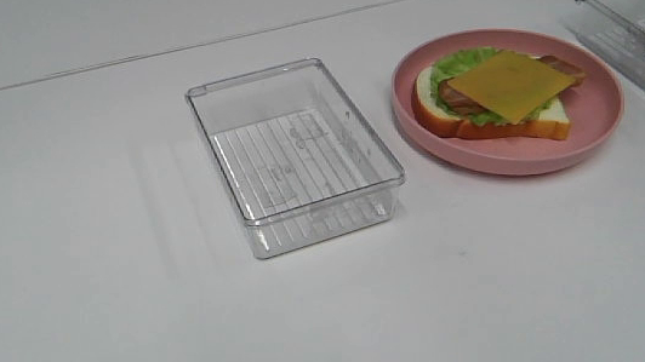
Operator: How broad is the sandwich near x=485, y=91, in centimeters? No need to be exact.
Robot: About 13 cm.
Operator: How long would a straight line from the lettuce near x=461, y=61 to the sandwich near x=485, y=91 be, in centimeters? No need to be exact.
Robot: About 6 cm.
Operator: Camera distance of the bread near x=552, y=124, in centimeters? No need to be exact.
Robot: About 54 cm.
